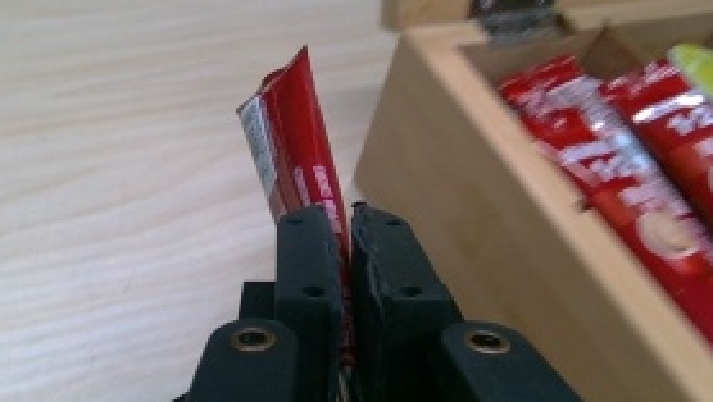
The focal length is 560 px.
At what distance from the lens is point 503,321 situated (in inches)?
6.62

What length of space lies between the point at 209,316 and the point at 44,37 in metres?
0.172

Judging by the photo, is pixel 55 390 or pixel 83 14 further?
pixel 83 14

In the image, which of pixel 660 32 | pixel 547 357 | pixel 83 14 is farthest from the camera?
pixel 83 14

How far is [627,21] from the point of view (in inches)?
8.51

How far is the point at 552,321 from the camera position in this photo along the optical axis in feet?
0.494

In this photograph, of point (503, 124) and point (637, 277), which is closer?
point (637, 277)

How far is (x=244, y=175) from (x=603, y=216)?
0.136 meters

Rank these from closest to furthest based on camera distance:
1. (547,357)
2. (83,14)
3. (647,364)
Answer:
1. (647,364)
2. (547,357)
3. (83,14)

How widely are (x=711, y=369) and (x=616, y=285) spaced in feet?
0.079

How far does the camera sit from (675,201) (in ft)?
0.553

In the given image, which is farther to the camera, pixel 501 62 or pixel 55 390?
pixel 501 62

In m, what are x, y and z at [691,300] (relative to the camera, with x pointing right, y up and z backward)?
(0.077, -0.024, -0.138)

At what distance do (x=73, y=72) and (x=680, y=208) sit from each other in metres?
0.243

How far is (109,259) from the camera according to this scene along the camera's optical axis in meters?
0.189

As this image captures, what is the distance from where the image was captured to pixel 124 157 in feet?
0.723

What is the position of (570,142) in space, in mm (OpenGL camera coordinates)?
(60, 16, -166)

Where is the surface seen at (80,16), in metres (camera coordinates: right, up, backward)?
(-0.140, 0.094, -0.273)

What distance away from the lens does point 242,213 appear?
8.49 inches

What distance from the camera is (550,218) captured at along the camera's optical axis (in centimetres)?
14.5

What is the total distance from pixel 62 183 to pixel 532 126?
17.0cm

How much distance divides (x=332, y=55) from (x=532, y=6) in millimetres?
114

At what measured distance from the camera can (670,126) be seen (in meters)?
0.180
